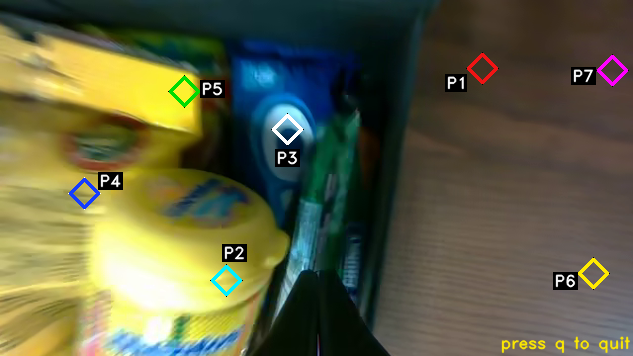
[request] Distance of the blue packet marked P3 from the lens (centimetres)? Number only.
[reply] 13.3
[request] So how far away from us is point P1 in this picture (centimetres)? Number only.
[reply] 15.0
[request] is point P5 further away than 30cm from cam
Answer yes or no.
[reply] No
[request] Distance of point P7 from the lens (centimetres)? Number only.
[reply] 14.5
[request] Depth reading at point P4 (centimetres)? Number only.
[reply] 10.4
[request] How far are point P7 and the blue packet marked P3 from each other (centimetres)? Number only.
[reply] 15.0
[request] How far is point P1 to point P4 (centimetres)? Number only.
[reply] 17.1
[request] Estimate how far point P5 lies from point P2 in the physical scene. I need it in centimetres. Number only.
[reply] 7.1
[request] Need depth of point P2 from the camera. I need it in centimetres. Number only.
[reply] 9.4
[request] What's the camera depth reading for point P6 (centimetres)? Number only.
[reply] 16.0
